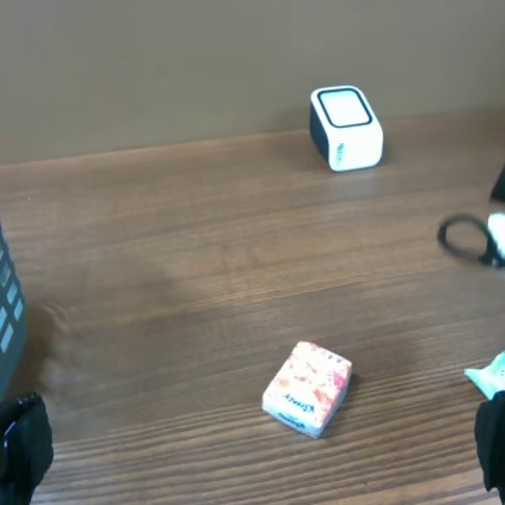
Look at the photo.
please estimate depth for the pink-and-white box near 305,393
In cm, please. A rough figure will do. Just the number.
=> 40
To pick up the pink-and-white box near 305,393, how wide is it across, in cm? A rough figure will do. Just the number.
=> 6
